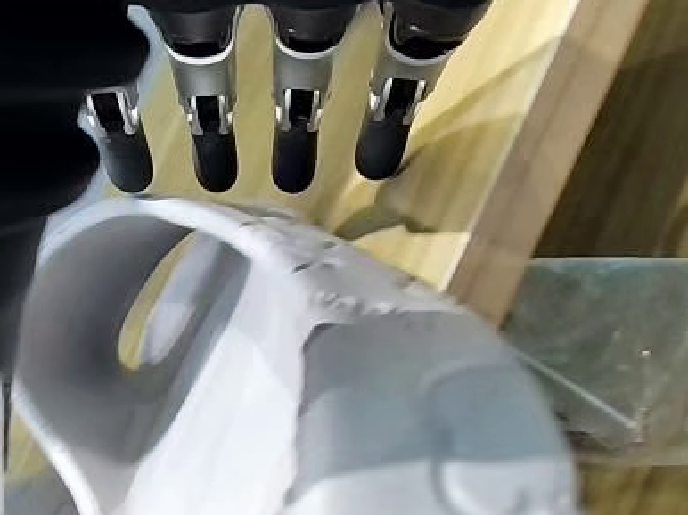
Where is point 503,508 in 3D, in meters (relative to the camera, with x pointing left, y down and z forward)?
(-0.020, 0.032, 0.077)

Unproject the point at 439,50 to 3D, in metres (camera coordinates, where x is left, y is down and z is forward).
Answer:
(-0.020, -0.045, 0.130)

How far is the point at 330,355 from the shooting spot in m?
0.084

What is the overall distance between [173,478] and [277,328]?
0.053 meters

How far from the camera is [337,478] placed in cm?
7.1

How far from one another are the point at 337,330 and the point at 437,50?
74mm

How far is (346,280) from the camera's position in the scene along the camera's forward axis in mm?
93

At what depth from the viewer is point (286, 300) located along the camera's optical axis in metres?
0.091

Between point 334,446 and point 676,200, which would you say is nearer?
point 334,446

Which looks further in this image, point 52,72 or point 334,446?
point 334,446

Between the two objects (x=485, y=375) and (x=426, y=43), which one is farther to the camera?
(x=426, y=43)

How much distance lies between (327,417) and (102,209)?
0.100m

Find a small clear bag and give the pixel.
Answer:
(633,353)

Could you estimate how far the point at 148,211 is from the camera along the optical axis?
0.143 meters

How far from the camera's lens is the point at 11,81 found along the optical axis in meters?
0.049

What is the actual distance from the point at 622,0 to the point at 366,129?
66 millimetres

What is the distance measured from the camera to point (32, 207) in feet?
0.182

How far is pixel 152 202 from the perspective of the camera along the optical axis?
0.460 ft
